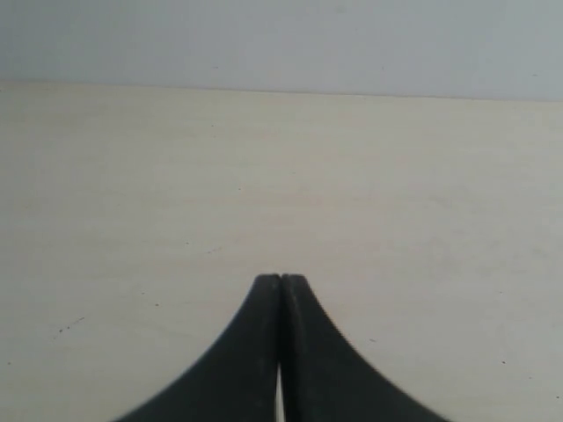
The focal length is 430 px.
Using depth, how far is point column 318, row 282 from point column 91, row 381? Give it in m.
0.176 m.
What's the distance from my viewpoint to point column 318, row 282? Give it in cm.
35.6 cm.
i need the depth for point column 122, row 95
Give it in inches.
24.5 in.
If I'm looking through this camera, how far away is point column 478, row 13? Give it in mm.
610 mm.
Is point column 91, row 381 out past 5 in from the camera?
Yes.
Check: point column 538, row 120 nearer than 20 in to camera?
No.
